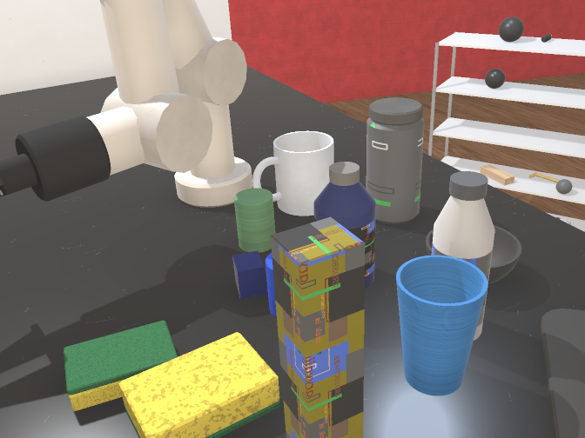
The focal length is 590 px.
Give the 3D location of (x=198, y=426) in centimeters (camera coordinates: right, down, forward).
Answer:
(-7.0, 15.4, 43.6)

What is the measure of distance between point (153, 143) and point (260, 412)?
11.13 inches

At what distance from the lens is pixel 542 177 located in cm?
179.0

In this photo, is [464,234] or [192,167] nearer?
[464,234]

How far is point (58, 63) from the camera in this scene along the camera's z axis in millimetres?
1396

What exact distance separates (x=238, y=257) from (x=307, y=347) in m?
0.286

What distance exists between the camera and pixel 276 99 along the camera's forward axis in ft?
4.014

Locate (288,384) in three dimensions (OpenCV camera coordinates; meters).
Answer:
(-0.003, 0.109, 0.386)

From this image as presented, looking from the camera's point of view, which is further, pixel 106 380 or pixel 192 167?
pixel 192 167

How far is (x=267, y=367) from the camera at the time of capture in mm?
473

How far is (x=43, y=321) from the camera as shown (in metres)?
0.595

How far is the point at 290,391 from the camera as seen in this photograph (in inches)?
15.24

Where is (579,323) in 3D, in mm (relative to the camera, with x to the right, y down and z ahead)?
(262, 96, 536)

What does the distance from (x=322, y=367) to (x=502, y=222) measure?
1.478 ft

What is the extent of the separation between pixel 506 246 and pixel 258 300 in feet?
0.889

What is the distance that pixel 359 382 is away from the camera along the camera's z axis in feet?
1.243

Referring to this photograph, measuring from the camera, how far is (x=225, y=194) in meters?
0.792

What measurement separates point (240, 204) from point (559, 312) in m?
0.345

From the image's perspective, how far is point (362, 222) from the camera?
0.576 m

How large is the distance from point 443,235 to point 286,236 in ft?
0.663
